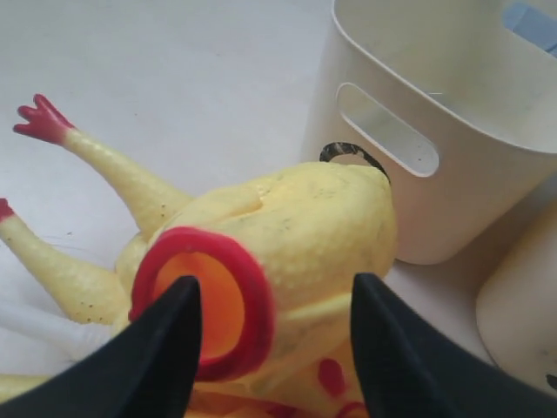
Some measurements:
Could you check which is nearer to the camera, pixel (77, 217) or pixel (489, 404)?
Answer: Depth-wise, of pixel (77, 217) and pixel (489, 404), the nearer is pixel (489, 404).
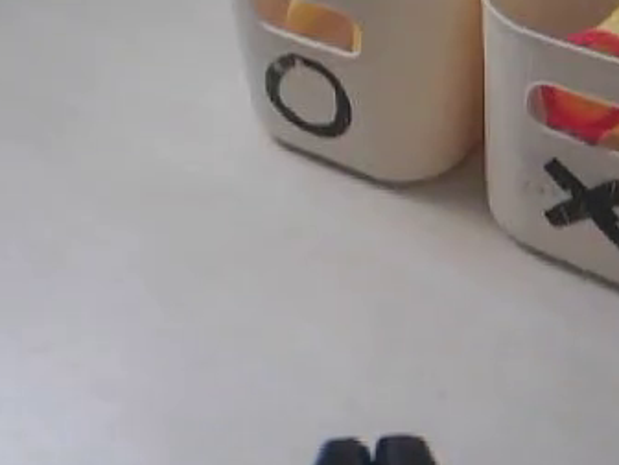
Could you check which is nearer to the camera, pixel (537, 183) or pixel (50, 32)?
Answer: Depth-wise, of pixel (537, 183) and pixel (50, 32), the nearer is pixel (537, 183).
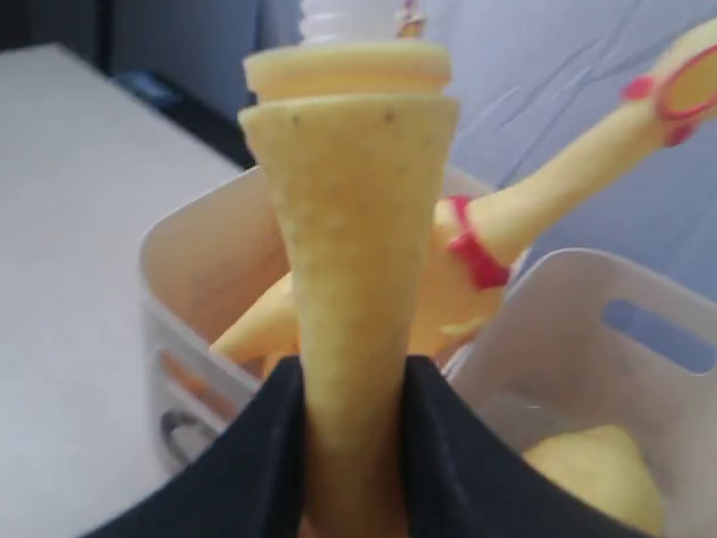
Could you check which is nearer to the camera, pixel (94, 399) or pixel (58, 262)?
Answer: Depth-wise, of pixel (94, 399) and pixel (58, 262), the nearer is pixel (94, 399).
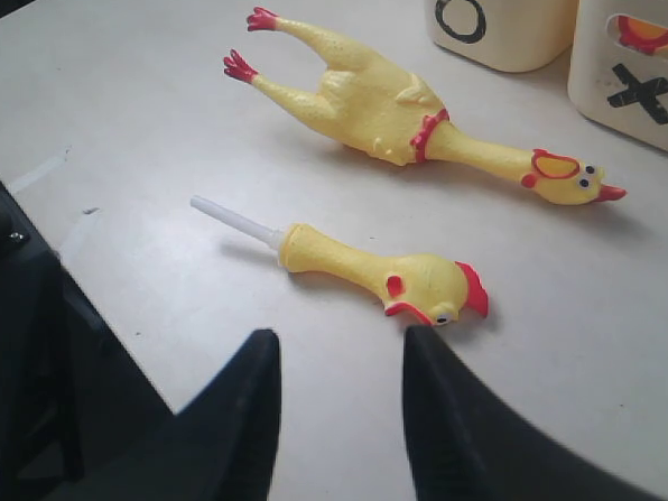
Could you check which is nearer to the camera, pixel (466, 253) or pixel (349, 461)?
Answer: Depth-wise, of pixel (466, 253) and pixel (349, 461), the nearer is pixel (349, 461).
